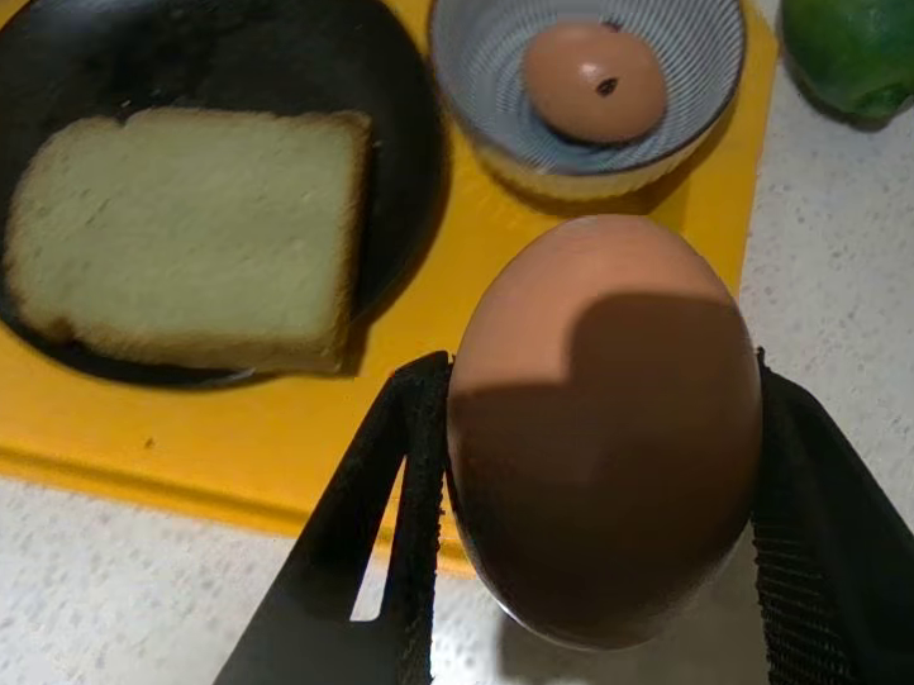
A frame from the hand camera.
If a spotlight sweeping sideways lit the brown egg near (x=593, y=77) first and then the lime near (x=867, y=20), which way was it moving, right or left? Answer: right
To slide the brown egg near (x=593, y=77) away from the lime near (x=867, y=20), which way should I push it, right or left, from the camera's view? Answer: left
